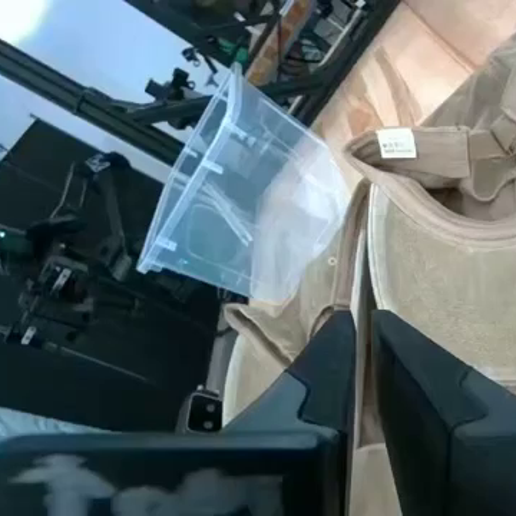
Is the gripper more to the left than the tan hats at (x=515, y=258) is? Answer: Yes.
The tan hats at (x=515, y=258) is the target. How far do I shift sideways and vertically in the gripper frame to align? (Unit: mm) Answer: Right 92 mm; down 34 mm.
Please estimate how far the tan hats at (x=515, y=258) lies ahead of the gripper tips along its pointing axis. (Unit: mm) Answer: 140 mm.
